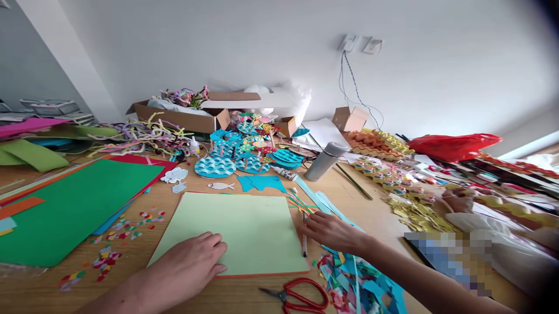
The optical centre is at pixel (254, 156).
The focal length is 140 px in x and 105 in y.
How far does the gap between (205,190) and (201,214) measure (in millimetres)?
91

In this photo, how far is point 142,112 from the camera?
55.0 cm

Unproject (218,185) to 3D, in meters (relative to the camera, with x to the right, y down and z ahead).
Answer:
(-0.117, 0.123, 0.440)

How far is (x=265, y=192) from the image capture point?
441 mm

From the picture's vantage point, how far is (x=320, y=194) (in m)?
0.47

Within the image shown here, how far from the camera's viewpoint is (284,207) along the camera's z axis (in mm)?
402

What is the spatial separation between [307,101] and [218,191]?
2.991 ft

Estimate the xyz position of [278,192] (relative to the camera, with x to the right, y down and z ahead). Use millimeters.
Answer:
(75, 159, 449)

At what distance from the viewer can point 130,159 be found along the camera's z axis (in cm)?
46.1

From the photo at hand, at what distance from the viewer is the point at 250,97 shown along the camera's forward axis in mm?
756

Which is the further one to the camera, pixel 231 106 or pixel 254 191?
pixel 231 106

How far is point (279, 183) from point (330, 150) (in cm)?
22.7

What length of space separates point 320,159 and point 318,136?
1.422 feet

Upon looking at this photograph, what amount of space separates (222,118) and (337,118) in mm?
890

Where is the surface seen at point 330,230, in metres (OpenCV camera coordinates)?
(0.155, 0.204, 0.282)

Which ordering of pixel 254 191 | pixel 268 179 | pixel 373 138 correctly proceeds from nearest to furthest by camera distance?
pixel 254 191 → pixel 268 179 → pixel 373 138

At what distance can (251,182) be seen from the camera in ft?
1.55

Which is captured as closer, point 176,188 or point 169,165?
point 176,188

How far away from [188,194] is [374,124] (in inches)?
60.88

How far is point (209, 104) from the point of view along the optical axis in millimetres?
657

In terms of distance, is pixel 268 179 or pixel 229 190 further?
pixel 268 179

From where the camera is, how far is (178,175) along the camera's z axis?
1.442 ft

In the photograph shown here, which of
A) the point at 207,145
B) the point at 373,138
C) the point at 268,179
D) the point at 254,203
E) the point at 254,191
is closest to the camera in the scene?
the point at 254,203
